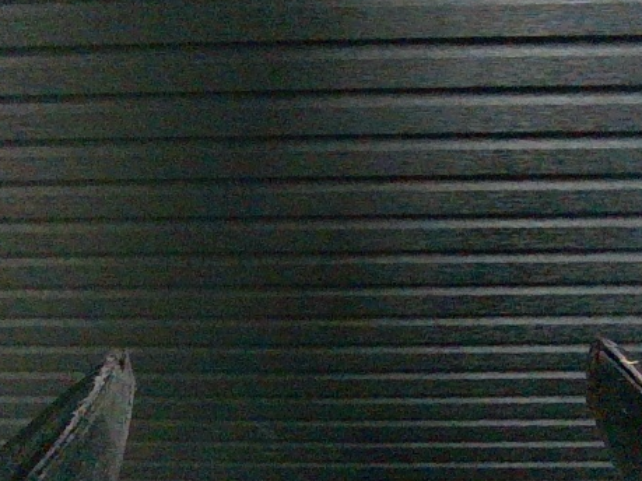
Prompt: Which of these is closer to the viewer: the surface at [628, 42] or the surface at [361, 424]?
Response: the surface at [628, 42]

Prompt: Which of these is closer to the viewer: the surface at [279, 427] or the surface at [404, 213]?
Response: the surface at [404, 213]

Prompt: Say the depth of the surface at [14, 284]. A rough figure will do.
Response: approximately 32 cm

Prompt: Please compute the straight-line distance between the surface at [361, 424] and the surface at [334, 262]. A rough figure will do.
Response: approximately 13 cm

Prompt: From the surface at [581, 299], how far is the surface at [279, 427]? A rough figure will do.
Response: approximately 21 cm

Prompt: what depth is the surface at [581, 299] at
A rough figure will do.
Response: approximately 33 cm

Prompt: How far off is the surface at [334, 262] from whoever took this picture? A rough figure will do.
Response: approximately 31 cm

